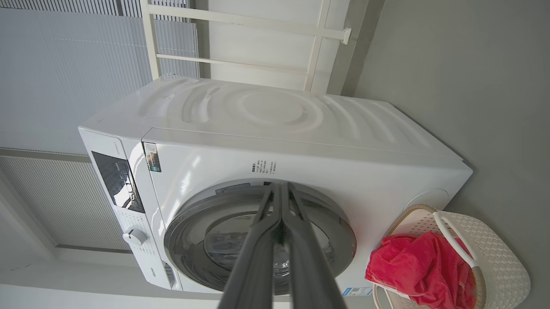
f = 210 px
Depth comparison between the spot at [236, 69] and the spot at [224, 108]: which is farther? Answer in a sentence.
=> In terms of distance to the camera, between the spot at [236, 69] and the spot at [224, 108] the larger belongs to the spot at [236, 69].
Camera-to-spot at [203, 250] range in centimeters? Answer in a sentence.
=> In this image, the depth of the spot at [203, 250] is roughly 56.3cm.
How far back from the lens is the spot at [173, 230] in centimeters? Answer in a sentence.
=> The spot at [173, 230] lies at roughly 45.3cm from the camera.
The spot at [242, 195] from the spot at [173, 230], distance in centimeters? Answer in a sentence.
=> Measured point to point, the spot at [242, 195] and the spot at [173, 230] are 17.9cm apart.
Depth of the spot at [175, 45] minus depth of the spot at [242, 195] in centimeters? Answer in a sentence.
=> The difference in camera distance, the spot at [175, 45] minus the spot at [242, 195], is 63.7cm.
